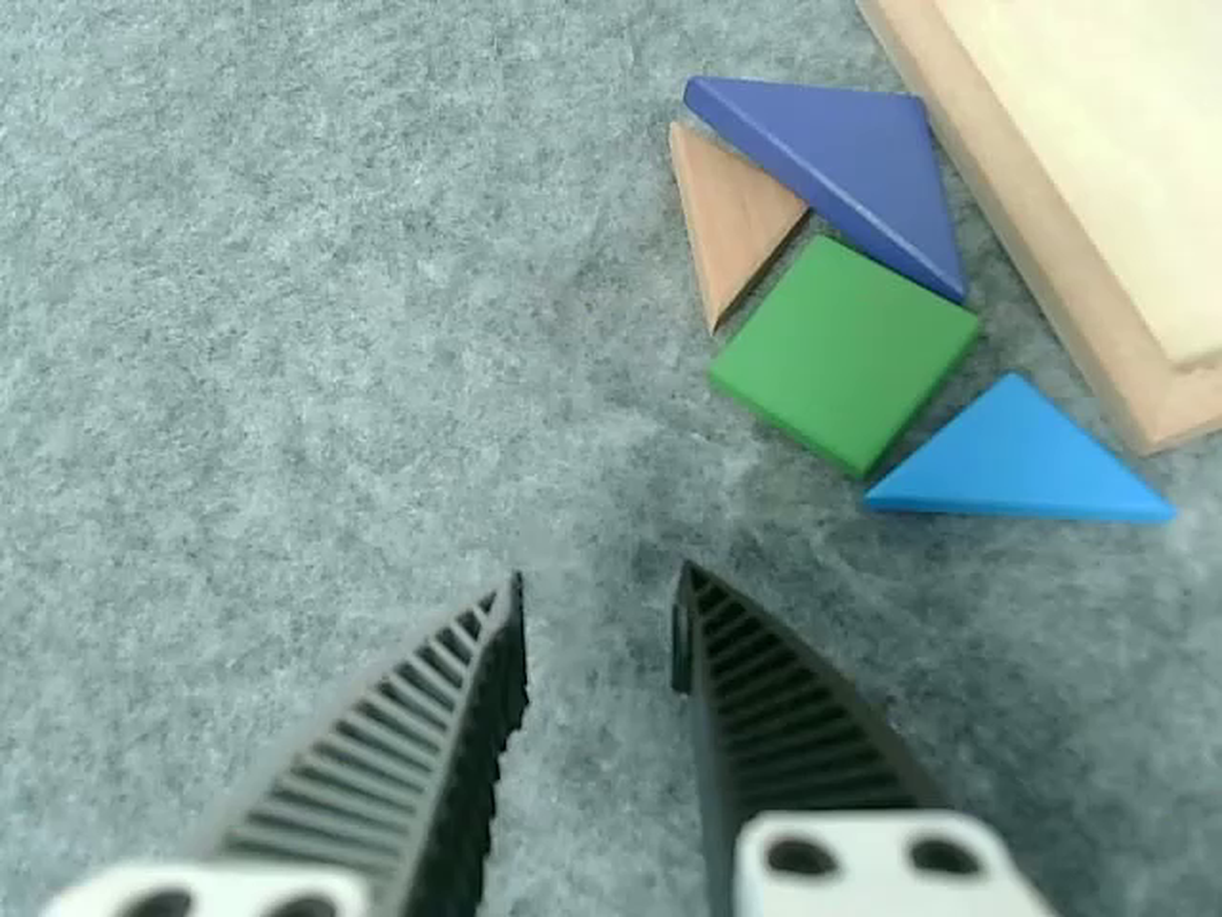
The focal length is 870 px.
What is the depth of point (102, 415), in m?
0.19
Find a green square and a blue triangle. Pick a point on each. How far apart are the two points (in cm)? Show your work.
Green square: at (846, 348), depth ~ 14.9 cm
Blue triangle: at (850, 151), depth ~ 15.9 cm
Difference across the image ~ 3.7 cm
Depth difference = 15.9 - 14.9 = 1.0 cm
Total distance = sqrt(difference across the image**2 + depth difference**2) = sqrt(3.7**2 + 1.0**2) = 3.8 cm
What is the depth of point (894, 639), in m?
0.14
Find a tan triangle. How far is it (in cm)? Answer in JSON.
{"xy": [739, 211], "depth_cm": 16.5}
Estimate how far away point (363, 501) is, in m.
0.17
